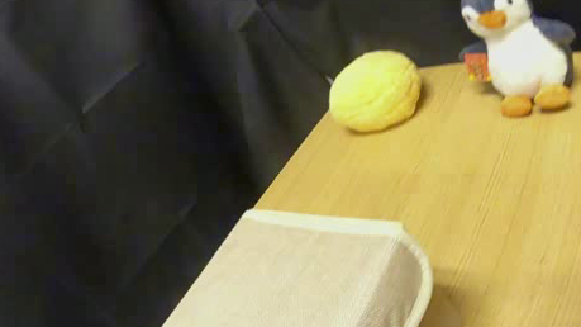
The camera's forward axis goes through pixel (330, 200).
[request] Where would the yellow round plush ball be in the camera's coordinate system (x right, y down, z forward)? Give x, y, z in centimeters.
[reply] (6.9, -20.2, 65.1)
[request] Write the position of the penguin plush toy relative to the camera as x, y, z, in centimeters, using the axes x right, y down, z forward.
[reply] (26.6, -25.0, 51.5)
